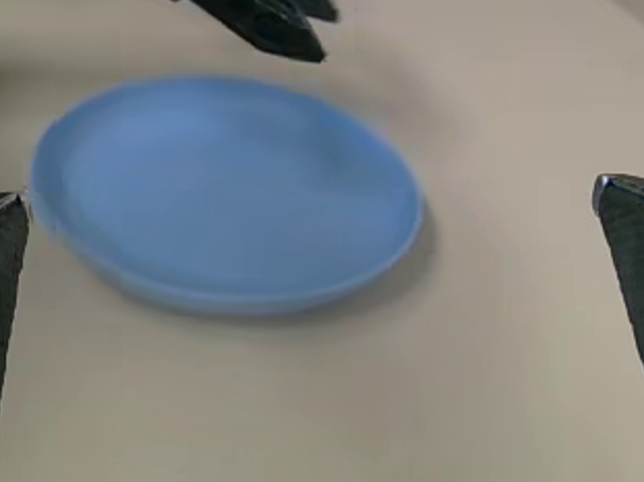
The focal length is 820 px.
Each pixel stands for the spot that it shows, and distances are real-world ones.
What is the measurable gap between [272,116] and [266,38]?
0.08m

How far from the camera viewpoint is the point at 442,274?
1.285ft

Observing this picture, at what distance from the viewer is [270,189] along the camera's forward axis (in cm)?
41.5

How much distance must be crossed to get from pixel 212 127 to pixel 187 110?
1.7cm

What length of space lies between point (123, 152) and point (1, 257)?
1.109 ft

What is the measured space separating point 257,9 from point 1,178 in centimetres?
15.2

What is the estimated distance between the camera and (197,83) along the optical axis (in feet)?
1.46

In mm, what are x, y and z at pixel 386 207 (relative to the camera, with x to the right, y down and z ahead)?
(31, -17, 407)

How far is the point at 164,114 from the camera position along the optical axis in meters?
0.44

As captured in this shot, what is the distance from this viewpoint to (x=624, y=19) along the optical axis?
748 millimetres

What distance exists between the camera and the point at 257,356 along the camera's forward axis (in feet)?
1.07

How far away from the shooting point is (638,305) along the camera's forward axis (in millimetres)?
97

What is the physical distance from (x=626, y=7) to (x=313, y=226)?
524mm

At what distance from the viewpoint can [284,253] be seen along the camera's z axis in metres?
0.37

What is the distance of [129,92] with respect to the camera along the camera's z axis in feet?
1.41

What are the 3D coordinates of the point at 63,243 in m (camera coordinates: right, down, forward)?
(-0.115, 0.001, 0.355)

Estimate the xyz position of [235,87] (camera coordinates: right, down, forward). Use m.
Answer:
(-0.049, -0.085, 0.448)
